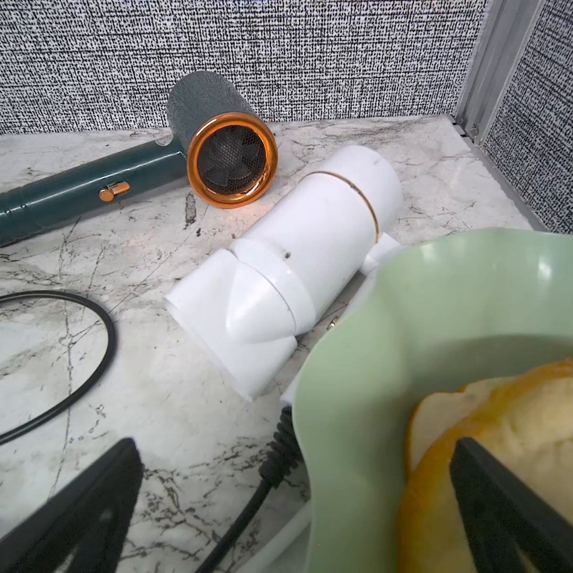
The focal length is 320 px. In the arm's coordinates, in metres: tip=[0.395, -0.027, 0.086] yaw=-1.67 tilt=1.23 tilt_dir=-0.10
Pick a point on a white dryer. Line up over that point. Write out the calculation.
White dryer: pixel (298, 259)
Going straight down, the gripper lands at: (300, 470)
Error right in the picture ≈ -0.001 m
Error up in the picture ≈ 0.093 m
Picture right, in the arm's axes = (cos(yaw), sin(yaw)) = (cos(-1.67), sin(-1.67)) = (-0.099, -0.995)
Picture up, in the arm's axes = (-sin(yaw), cos(yaw)) = (0.995, -0.099)
Move = error right · picture right + error up · picture up = -0.001 · (-0.099, -0.995) + 0.093 · (0.995, -0.099) = (0.093, -0.008) m
Goal = tip + move = (0.395, -0.027) + (0.093, -0.008) = (0.488, -0.035) m
Distance to move = √(0.093² + (-0.008)²) = 0.093 m
Lined up already (within 0.02 m)? 0.093 ≥ 0.02, so no
